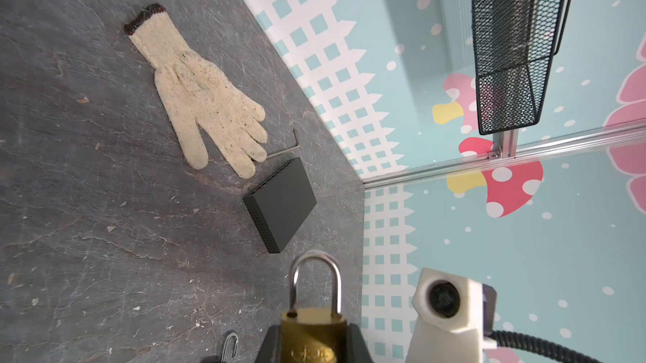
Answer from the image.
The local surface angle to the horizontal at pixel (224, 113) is 6°.
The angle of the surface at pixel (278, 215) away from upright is 89°.
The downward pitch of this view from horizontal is 27°.
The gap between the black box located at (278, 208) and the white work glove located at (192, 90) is 2.0 cm.
